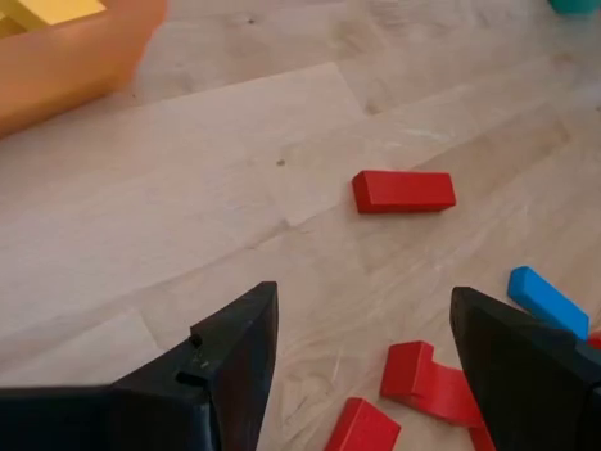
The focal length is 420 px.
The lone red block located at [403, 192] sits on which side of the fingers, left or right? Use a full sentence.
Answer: The lone red block located at [403, 192] lies to the gripper's right.
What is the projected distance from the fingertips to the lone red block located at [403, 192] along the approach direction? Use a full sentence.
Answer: The forward offset of the lone red block located at [403, 192] from the gripper's fingertips along the approach axis is 17.2 centimeters.
